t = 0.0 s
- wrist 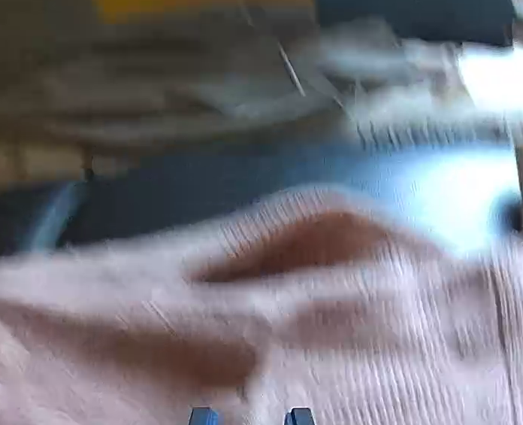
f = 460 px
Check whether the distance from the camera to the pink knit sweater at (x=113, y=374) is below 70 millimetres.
no

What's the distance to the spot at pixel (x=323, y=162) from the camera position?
312 millimetres

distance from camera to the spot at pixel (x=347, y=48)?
616 millimetres

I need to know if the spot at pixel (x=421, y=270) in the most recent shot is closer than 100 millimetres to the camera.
no

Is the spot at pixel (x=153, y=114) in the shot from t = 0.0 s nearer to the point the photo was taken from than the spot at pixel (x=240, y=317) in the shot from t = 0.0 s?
no

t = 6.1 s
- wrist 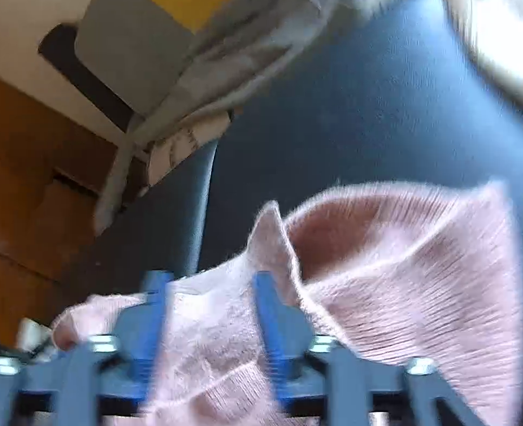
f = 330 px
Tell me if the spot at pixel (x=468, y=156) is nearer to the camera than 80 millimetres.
no

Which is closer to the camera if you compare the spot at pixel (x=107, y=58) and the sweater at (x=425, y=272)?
the sweater at (x=425, y=272)

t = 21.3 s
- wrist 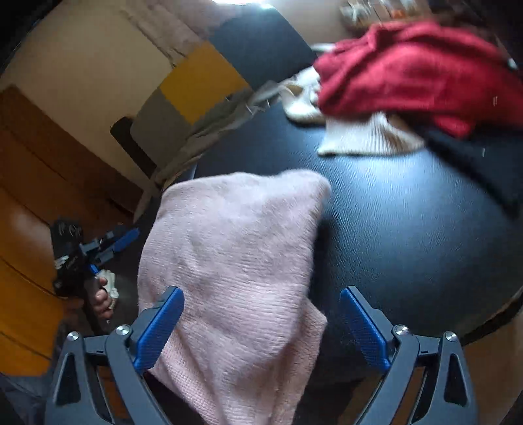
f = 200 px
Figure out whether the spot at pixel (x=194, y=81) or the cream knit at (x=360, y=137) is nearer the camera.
the cream knit at (x=360, y=137)

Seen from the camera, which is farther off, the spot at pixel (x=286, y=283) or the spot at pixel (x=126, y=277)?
the spot at pixel (x=126, y=277)

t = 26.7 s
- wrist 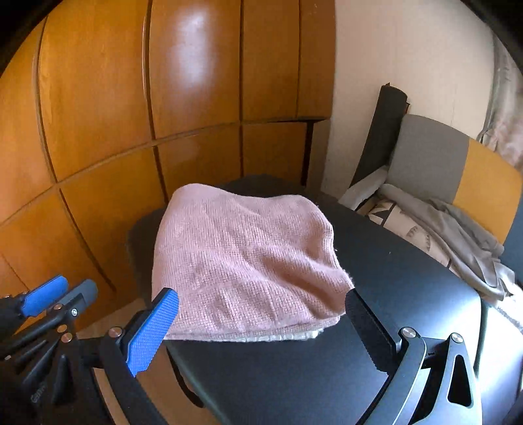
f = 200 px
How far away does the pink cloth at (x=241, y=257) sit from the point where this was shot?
273 millimetres

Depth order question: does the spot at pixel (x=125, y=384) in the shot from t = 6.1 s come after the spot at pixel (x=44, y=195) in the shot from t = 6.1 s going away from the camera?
no

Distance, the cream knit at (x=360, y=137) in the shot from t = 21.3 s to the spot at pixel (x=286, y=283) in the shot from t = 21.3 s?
194 millimetres

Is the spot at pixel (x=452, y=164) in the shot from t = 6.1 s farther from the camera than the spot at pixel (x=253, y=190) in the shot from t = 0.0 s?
no

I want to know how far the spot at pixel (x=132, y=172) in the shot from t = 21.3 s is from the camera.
1414 millimetres

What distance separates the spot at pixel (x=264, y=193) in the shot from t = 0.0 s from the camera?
291 millimetres

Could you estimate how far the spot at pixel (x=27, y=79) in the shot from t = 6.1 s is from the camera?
1153 millimetres

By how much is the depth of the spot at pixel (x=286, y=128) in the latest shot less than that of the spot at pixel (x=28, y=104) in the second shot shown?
204 millimetres

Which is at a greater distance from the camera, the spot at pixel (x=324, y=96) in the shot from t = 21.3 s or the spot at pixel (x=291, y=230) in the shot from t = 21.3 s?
the spot at pixel (x=324, y=96) in the shot from t = 21.3 s

